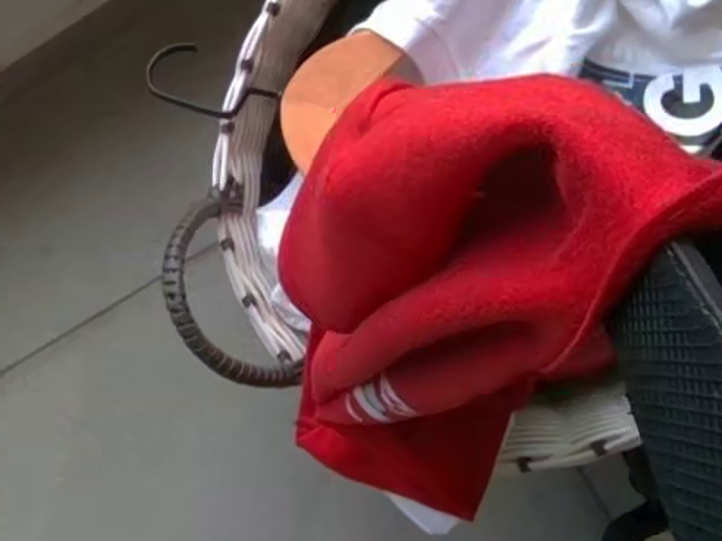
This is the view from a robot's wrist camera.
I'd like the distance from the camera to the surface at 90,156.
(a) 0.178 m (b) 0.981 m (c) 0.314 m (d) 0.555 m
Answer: b
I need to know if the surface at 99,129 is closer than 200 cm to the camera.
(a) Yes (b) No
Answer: a
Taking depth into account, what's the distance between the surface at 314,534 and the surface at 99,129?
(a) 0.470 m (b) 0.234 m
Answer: a
